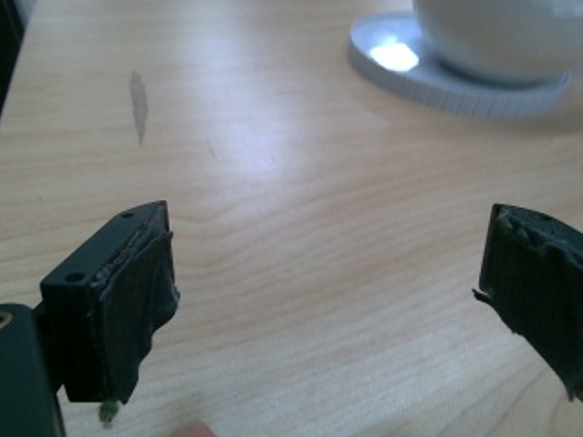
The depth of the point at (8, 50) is 0.734 meters.
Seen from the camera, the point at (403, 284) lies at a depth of 0.155 meters.
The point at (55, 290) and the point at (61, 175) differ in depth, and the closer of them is the point at (55, 290).
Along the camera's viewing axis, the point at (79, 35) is 0.307 meters out.
